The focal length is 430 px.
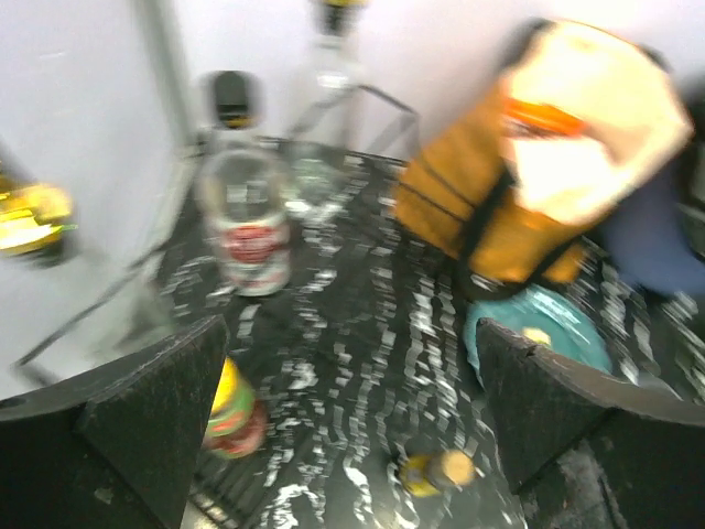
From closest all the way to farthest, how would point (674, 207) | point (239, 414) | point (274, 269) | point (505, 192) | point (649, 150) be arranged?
point (239, 414) < point (274, 269) < point (505, 192) < point (649, 150) < point (674, 207)

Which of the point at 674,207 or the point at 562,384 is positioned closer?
the point at 562,384

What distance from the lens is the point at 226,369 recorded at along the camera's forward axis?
0.232 metres

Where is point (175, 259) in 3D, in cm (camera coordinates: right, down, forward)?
(-25.9, -1.3, 62.1)

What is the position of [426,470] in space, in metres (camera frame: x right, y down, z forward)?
(0.074, 0.204, 0.432)

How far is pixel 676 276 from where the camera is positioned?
2.077 feet

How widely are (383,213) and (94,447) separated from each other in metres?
0.657

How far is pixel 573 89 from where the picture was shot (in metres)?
0.607

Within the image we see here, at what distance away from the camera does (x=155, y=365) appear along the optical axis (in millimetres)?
96

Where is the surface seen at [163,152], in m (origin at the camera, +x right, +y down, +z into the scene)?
(-0.310, -0.189, 0.694)

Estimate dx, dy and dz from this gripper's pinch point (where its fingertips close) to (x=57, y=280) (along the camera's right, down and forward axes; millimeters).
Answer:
(-144, -13, 60)

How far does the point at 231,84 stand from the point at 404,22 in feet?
1.296

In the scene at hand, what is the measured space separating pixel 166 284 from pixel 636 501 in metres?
0.617

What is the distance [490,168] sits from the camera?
480 mm

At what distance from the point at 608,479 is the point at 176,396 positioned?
95mm

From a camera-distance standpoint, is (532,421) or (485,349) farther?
(485,349)

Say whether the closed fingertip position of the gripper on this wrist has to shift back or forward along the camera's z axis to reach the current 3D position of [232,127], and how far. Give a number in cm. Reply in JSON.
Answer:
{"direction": "forward", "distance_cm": 12.3}

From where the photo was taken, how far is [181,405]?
11.0 centimetres

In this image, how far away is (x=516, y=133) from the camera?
64.5 cm

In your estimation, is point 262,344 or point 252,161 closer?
point 252,161

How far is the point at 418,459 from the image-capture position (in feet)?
1.616

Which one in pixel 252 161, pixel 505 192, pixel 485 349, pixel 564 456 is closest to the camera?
pixel 564 456

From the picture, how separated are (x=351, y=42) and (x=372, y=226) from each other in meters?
0.269

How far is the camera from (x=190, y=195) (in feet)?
2.220

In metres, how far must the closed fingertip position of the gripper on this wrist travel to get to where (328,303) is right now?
0.475

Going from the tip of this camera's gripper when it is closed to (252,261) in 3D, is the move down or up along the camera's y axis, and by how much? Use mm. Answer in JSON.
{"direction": "up", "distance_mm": 25}

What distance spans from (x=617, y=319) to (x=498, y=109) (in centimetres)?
41.9
